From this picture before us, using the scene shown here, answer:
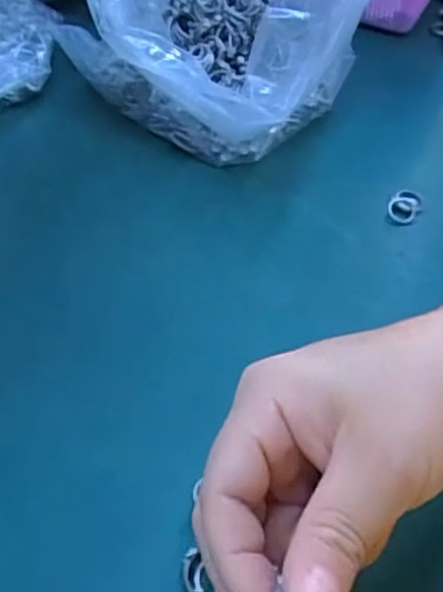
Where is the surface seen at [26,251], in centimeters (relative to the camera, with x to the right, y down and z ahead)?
(-12.5, -2.9, 44.1)

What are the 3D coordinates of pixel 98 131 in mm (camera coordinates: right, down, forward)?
(-95, -126, 519)

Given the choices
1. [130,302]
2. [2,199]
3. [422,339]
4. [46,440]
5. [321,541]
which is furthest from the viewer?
[2,199]

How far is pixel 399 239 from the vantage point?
0.442 m

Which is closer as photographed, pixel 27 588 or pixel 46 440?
pixel 27 588

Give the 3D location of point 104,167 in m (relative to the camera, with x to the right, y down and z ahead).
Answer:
(-0.085, -0.094, 0.495)

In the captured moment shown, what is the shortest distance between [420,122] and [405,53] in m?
0.086

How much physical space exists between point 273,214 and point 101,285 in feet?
0.400

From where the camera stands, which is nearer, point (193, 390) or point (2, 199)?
point (193, 390)

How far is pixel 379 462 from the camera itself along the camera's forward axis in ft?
0.698

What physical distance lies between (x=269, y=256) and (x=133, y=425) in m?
0.136

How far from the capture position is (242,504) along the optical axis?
0.725 feet

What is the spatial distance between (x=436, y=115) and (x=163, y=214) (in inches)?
9.20

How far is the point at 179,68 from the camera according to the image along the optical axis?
16.59 inches

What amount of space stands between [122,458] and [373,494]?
0.553 feet

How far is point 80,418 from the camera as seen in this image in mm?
366

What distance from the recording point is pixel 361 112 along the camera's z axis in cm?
52.5

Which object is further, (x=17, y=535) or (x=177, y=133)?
(x=177, y=133)

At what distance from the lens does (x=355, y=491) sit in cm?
21.1

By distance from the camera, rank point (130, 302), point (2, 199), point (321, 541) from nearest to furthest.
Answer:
1. point (321, 541)
2. point (130, 302)
3. point (2, 199)

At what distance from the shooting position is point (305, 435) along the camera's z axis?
224mm

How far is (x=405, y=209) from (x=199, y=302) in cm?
15.4

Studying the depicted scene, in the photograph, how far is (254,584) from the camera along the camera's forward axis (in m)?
0.213
